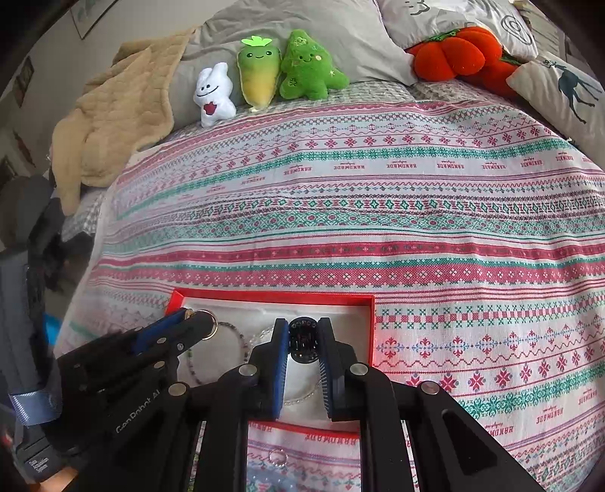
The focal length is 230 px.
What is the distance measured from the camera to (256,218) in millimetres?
268

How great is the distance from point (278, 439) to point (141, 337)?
13.7cm

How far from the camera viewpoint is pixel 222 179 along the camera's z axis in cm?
35.5

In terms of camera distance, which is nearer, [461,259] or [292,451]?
[292,451]

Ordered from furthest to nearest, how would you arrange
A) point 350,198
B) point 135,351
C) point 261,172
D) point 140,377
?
point 261,172 > point 350,198 > point 135,351 > point 140,377

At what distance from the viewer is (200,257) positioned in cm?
27.1

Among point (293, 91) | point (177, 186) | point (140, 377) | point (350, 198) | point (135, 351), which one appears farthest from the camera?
point (293, 91)

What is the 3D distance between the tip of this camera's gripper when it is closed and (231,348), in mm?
81

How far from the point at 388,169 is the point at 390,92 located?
0.34 m

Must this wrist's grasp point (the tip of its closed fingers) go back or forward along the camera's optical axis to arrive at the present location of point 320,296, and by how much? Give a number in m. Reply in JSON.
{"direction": "forward", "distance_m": 0.032}

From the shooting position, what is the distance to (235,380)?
0.07 m

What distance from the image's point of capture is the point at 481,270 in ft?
0.57

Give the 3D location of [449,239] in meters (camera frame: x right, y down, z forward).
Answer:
(0.146, -0.027, 0.201)

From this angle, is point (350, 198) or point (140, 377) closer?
point (140, 377)

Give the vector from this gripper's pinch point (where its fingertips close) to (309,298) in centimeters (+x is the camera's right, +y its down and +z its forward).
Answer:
(0.4, -1.3, 3.6)

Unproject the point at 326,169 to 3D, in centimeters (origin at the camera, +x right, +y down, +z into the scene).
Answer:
(3.1, -13.0, 29.5)

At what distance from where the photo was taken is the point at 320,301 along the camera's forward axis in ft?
0.54

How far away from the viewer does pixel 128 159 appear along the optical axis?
486 millimetres

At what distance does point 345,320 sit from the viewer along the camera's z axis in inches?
6.21

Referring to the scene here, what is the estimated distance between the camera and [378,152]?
0.28 m

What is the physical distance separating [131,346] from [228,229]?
18.5 cm

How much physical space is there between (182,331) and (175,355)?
0.73 inches

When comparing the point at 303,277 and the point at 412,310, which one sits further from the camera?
the point at 303,277

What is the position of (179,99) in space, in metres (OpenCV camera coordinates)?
(-0.380, -0.511, 0.506)

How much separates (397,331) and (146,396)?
18.2cm

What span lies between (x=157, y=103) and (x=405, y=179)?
0.77m

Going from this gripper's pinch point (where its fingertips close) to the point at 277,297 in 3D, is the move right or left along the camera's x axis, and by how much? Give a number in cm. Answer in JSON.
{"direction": "left", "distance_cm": 2.0}
